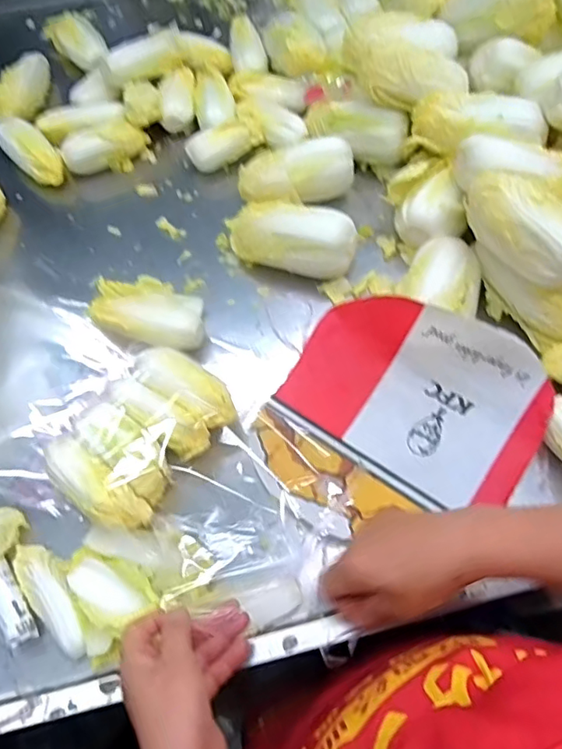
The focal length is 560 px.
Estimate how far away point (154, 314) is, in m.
0.612
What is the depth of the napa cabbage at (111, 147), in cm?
75.4
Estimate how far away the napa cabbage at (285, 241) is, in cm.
65.4
